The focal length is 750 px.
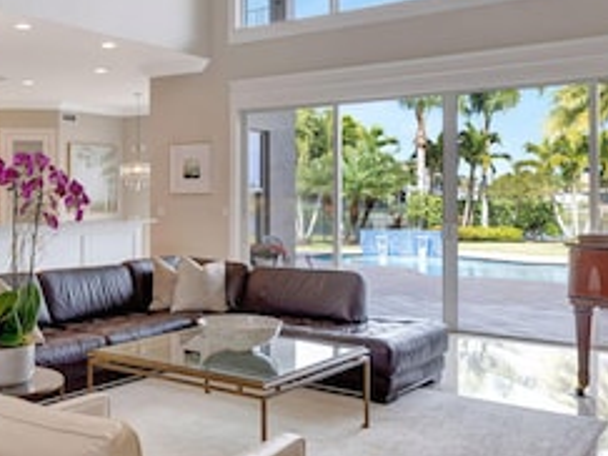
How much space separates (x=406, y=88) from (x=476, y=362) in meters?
2.73

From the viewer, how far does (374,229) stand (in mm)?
7887

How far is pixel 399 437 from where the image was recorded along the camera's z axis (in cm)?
426

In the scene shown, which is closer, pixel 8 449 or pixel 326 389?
pixel 8 449

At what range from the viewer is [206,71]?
28.4ft

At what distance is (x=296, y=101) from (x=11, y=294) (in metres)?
5.72

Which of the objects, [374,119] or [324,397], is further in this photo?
[374,119]

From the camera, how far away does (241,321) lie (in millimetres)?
4669

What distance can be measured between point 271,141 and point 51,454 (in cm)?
703

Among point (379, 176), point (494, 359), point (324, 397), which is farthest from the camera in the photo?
point (379, 176)

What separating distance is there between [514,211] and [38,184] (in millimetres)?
5400

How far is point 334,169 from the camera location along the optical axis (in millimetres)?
8059

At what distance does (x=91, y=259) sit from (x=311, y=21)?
347cm

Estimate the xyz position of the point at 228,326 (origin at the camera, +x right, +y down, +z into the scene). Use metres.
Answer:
(-0.47, 0.59, 4.59)

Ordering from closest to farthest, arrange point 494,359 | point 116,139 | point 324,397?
point 324,397
point 494,359
point 116,139

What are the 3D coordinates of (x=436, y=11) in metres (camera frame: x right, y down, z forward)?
(1.18, -2.06, 7.50)

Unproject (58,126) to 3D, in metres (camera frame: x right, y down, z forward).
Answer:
(-4.35, -1.80, 12.71)

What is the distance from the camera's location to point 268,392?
364cm

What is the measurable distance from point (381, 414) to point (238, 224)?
14.1 feet

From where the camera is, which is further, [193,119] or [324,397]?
[193,119]

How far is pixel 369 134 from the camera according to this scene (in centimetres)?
790

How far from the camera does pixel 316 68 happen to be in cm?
801

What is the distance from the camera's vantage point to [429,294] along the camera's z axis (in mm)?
7641
